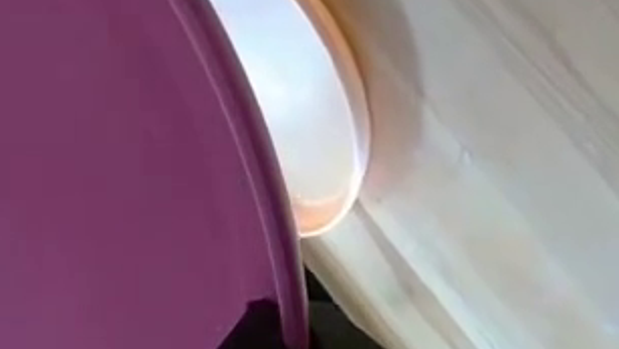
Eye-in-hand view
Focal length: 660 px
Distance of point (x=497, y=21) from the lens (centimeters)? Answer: I'd say 26.8 centimeters.
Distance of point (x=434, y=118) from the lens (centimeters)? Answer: I'd say 31.6 centimeters.
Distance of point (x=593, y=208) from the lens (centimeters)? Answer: I'd say 27.7 centimeters.
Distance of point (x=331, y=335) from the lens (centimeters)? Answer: I'd say 9.0 centimeters.
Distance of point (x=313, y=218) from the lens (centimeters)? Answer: I'd say 40.9 centimeters.
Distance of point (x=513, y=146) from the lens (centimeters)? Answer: I'd say 29.1 centimeters.
